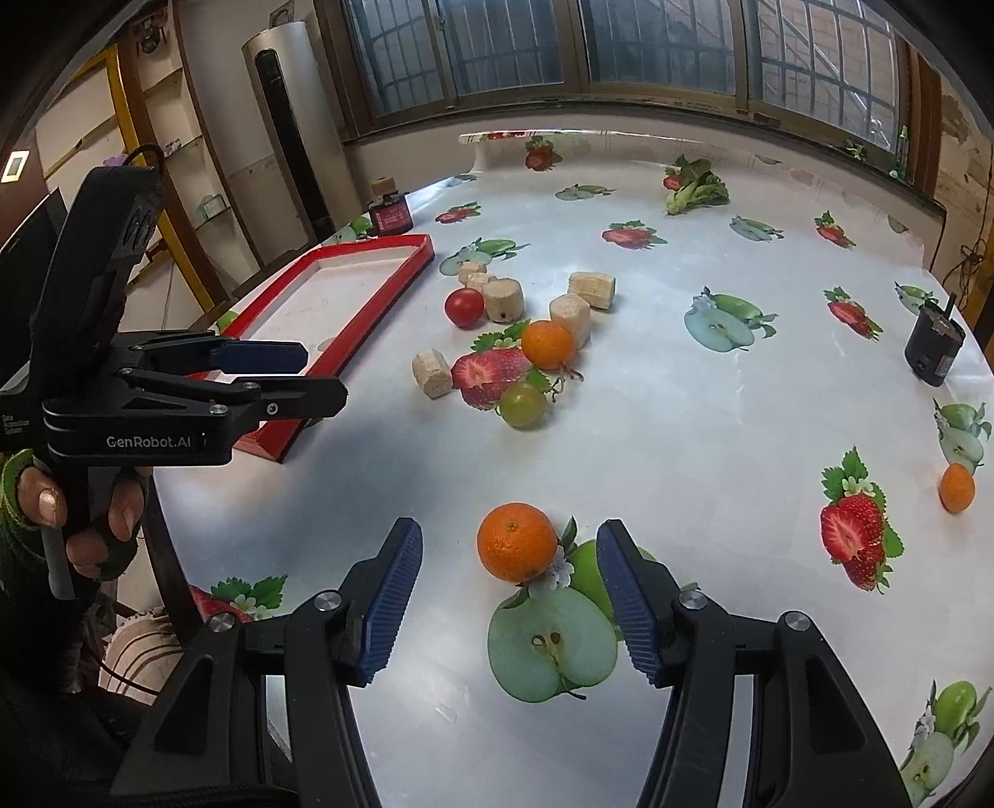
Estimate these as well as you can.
Query: What depth does the camera see the small red tomato at column 464, row 307 at (centimeters)? Reply in plain English.
Result: The camera depth at the small red tomato at column 464, row 307 is 29.4 centimeters.
Query: Confirm or deny: the small red tomato at column 464, row 307 is wider than 2 centimeters. (Y/N)
Result: Y
